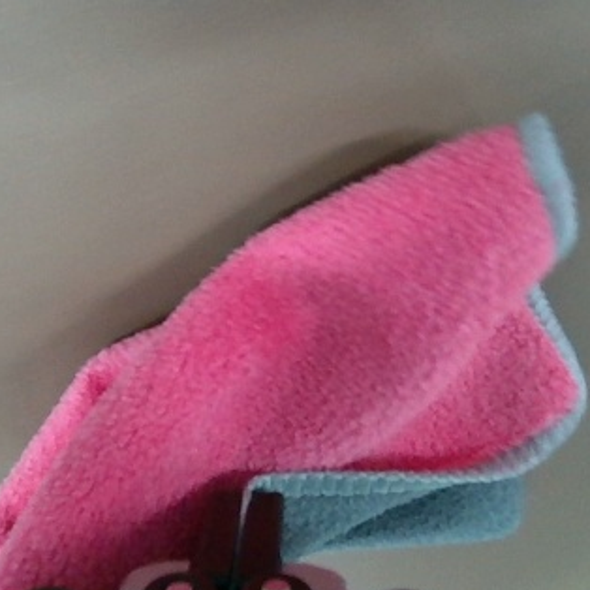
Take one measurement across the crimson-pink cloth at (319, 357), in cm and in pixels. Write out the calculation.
Actual size ≈ 13.1 cm
Endpoints: (10, 475), (544, 273)
Apparent size = sqrt((544 - 10)^2 + (475 - 273)^2) = 571 px
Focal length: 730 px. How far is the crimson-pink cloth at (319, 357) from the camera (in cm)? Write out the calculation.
Depth = focal length * actual size / apparent size = 730 * 13.1 / 571 = 16.7 cm
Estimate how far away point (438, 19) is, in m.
0.158
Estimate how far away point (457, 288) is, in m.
0.153
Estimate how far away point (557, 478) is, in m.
0.230
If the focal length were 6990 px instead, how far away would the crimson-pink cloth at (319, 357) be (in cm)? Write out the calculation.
Depth = focal length * actual size / apparent size = 6990 * 13.1 / 571 = 160.4 cm
